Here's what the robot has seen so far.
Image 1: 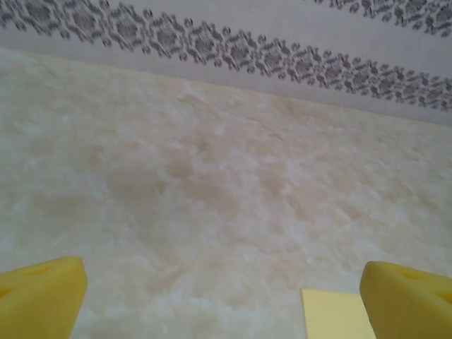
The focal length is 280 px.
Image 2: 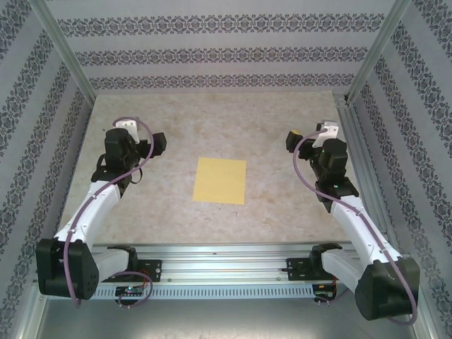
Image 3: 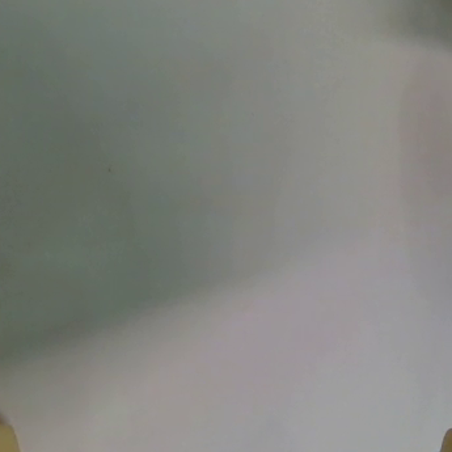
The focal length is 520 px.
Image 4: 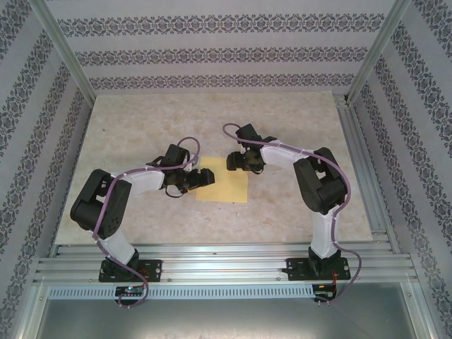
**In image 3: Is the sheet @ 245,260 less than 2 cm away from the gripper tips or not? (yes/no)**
no

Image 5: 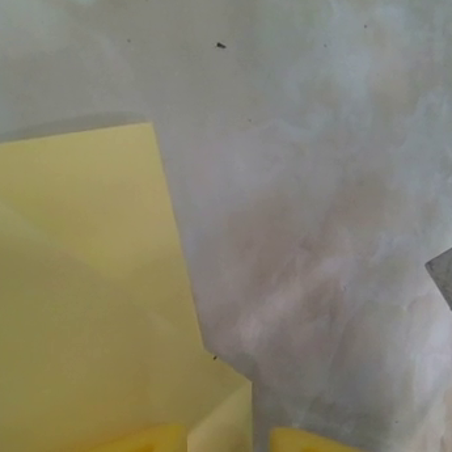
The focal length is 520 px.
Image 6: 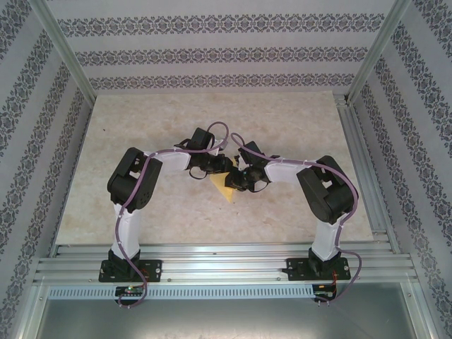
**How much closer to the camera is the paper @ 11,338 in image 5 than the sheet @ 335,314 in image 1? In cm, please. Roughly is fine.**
23 cm

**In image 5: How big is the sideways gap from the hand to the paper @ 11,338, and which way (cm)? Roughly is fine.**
left 3 cm

